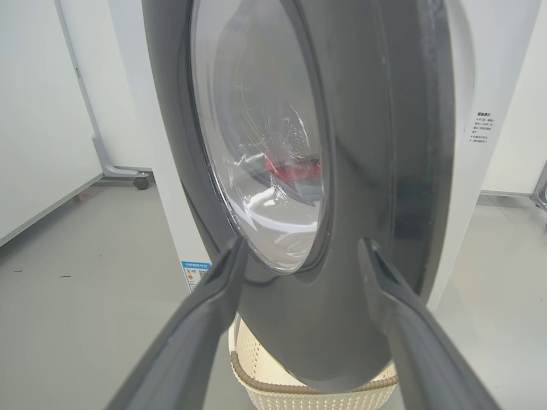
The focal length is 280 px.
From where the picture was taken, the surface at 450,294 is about 667 mm away.
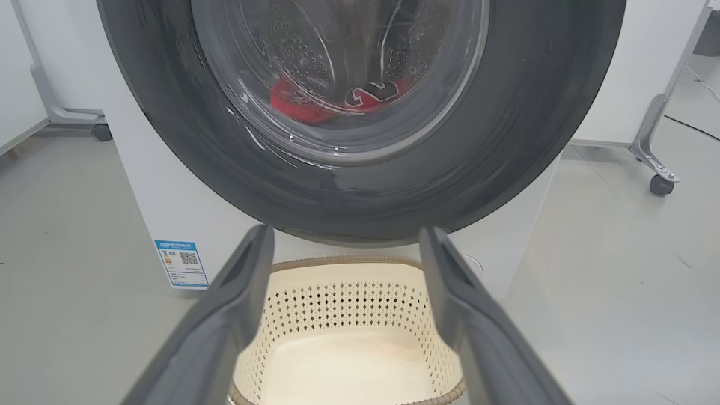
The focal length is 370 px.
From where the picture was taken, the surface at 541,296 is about 696 mm away.
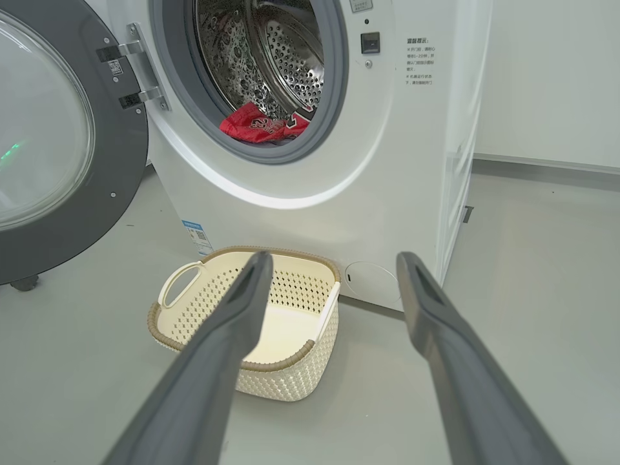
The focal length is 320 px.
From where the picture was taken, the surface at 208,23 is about 515 mm away.
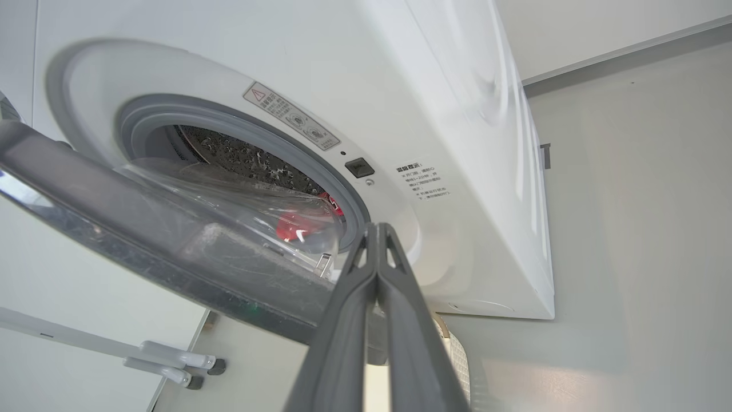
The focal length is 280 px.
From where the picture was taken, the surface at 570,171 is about 618 mm away.
